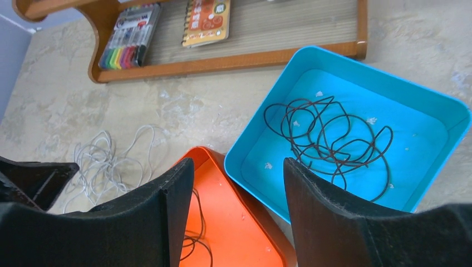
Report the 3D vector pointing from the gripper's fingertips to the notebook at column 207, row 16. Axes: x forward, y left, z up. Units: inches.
(9.9, 2.1, 8.5)
